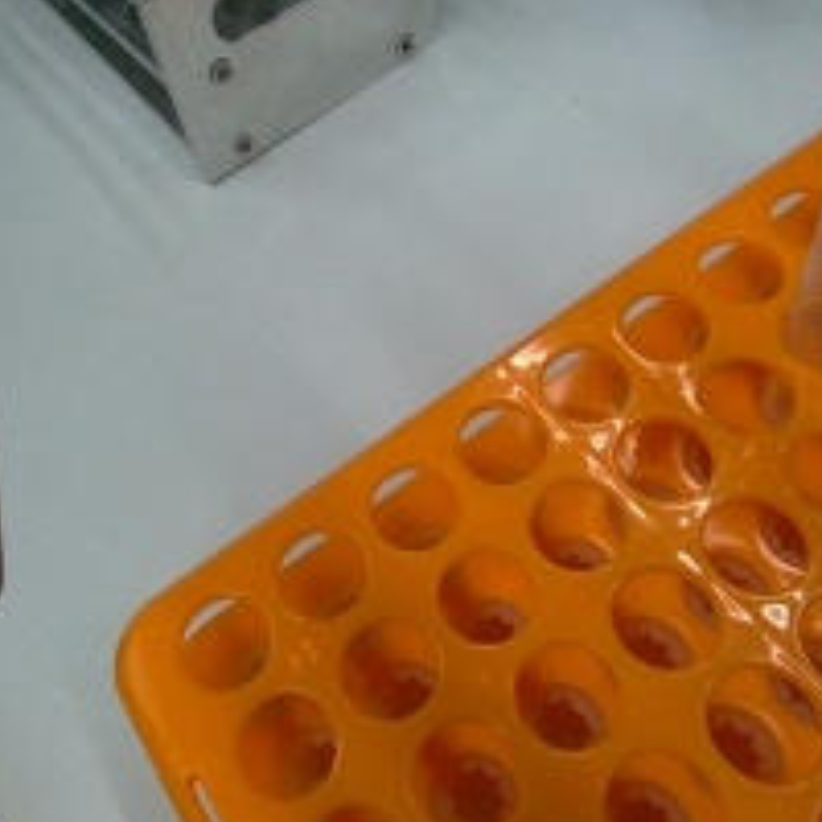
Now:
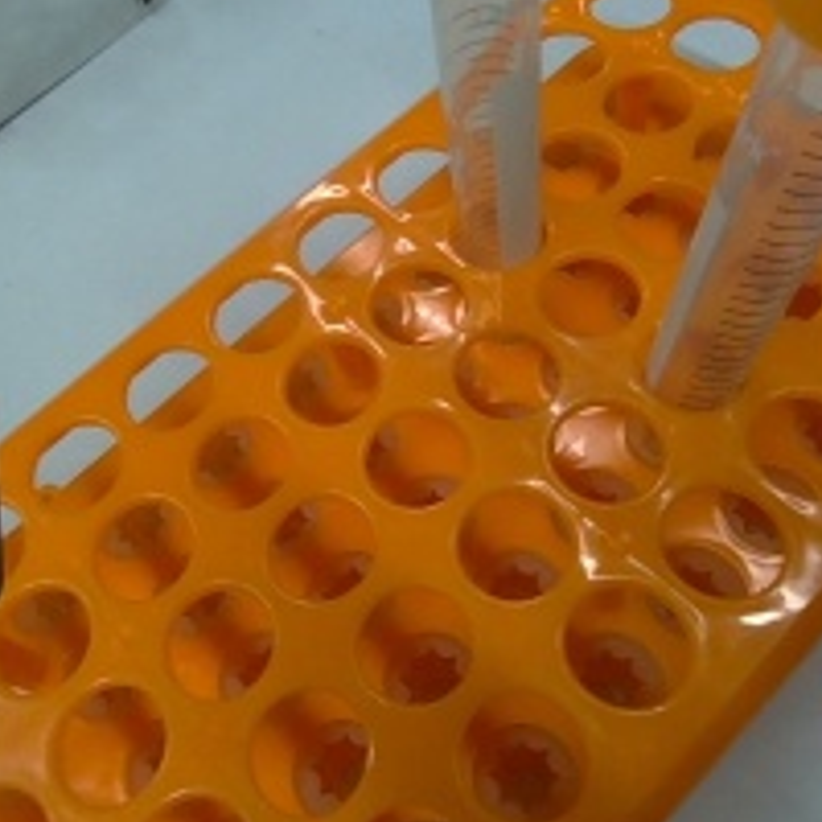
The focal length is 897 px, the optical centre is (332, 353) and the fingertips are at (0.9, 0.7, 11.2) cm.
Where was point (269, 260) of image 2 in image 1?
[586, 335]
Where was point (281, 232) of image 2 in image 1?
[592, 310]
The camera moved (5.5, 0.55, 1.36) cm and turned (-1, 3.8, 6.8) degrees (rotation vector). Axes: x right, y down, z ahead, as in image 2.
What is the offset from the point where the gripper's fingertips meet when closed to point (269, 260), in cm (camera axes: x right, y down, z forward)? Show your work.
Same point in image 1: (586, 335)
Lens distortion: small
With the camera's turn undone = (586, 335) rotated by (1, -3.8, -6.8) degrees = (518, 294)
Parallax in x = 518 − 269 = 249 px
Pixels from centre = 518 − 332 = 186 px
Depth = (focal length × move right − pixels from centre × move ahead) / parallax = (897 × 5.5 − 186 × 1.36) / 249 = (4933.5 − 252.96) / 249 = 4680.54 / 249 = 18.8 cm
Right of the camera = (x − centre x) × depth / focal length = (269 − 332) × 18.8 / 897 = -1.3 cm
Down from the camera = (y − centre y) × depth / focal length = (260 − 353) × 18.8 / 897 = -1.9 cm
Offset = (right, down, depth) − fingertips = (-1.3, -1.9, 18.8) − (0.9, 0.7, 11.2) = (-2.2, -2.6, 7.6) cm
Would the fingertips close on that exact spot? no
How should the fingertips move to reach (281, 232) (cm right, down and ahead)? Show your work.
Same point in image 1: (592, 310)
Lens distortion: small
With the camera's turn undone = (592, 310) rotated by (1, -3.8, -6.8) degrees = (521, 269)
Parallax in x = 521 − 281 = 240 px
Pixels from centre = 521 − 332 = 189 px
Depth = (focal length × move right − pixels from centre × move ahead) / parallax = (897 × 5.5 − 189 × 1.36) / 240 = (4933.5 − 257.04) / 240 = 4676.46 / 240 = 19.5 cm
Right of the camera = (x − centre x) × depth / focal length = (281 − 332) × 19.5 / 897 = -1.1 cm
Down from the camera = (y − centre y) × depth / focal length = (232 − 353) × 19.5 / 897 = -2.6 cm
Offset = (right, down, depth) − fingertips = (-1.1, -2.6, 19.5) − (0.9, 0.7, 11.2) = (-2.0, -3.3, 8.3) cm
Would the fingertips close on that exact spot? no
